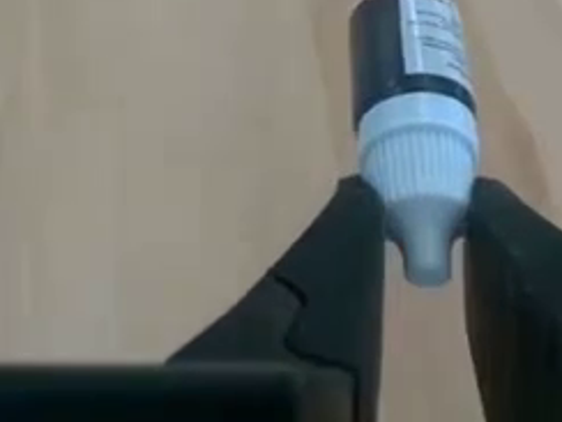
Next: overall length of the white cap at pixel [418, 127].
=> 2.6 cm
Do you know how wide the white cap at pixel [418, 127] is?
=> 1.3 cm
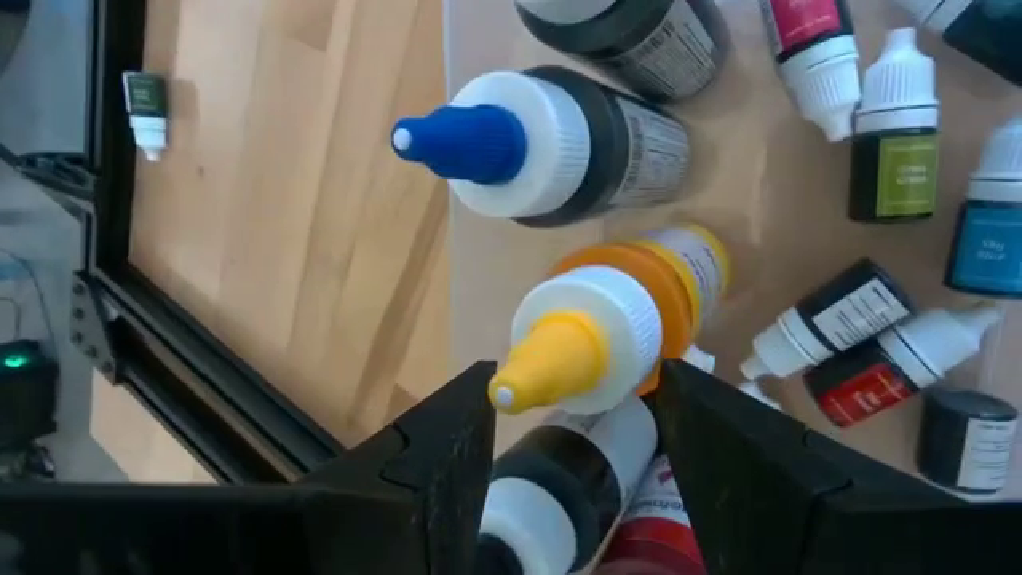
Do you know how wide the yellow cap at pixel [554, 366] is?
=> 1.5 cm
